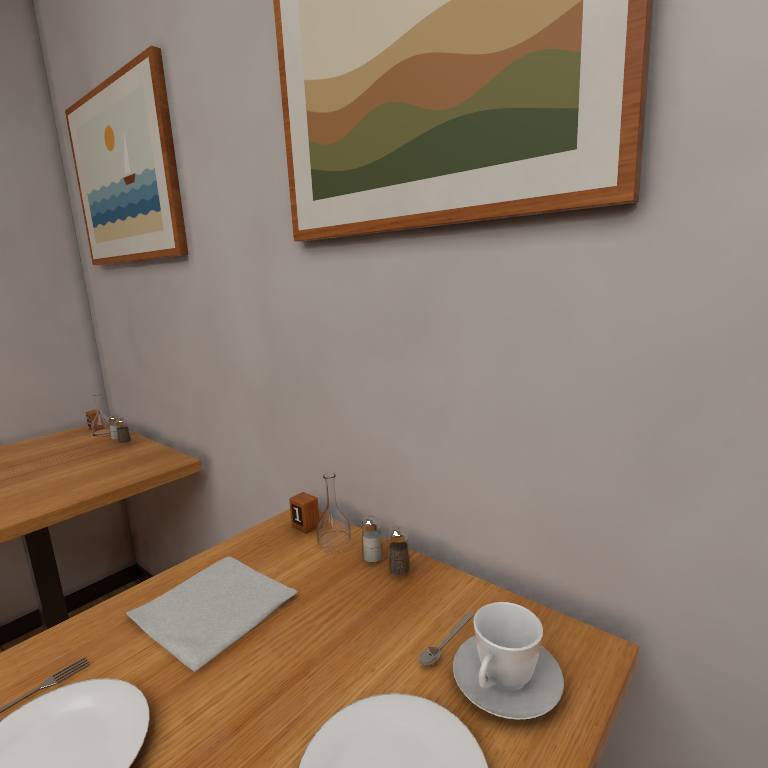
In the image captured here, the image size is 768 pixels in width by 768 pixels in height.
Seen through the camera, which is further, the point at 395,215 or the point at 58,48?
the point at 58,48

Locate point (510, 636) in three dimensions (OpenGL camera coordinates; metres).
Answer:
(0.172, -0.343, -0.647)

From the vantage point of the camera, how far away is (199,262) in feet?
4.20

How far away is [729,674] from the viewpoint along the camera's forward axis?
24.98 inches

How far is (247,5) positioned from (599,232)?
0.86 metres

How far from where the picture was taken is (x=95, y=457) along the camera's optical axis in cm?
151.1

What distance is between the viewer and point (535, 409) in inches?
29.03

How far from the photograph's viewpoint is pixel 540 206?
0.65m

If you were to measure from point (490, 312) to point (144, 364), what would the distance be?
1335 millimetres

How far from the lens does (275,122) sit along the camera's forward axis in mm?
981

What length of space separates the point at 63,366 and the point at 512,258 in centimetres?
180.4

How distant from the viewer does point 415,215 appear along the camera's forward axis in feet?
2.55

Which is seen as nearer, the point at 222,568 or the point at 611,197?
the point at 611,197

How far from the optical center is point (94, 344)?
1.89 meters

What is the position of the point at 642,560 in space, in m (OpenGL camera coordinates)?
(0.368, -0.251, -0.678)

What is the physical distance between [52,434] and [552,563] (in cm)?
180.5

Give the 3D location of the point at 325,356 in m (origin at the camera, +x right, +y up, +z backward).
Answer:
(-0.126, 0.059, -1.028)

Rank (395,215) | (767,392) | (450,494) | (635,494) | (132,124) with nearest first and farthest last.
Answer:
(767,392) < (635,494) < (395,215) < (450,494) < (132,124)

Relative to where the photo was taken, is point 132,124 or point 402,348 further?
point 132,124

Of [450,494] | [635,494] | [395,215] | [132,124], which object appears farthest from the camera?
[132,124]

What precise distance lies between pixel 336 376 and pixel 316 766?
0.66 m

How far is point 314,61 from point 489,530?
888 mm

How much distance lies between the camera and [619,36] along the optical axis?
21.59 inches
